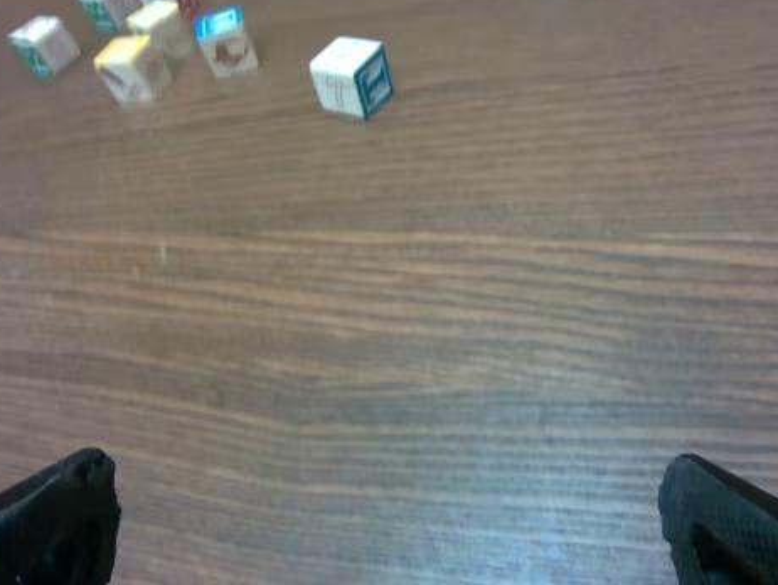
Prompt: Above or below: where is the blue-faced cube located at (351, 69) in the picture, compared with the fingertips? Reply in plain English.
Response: In the picture, the blue-faced cube located at (351, 69) is above the fingertips.

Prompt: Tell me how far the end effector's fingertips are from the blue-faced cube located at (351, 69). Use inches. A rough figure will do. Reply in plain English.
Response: 9 inches in a straight line.

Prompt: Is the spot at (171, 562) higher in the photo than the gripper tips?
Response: No.

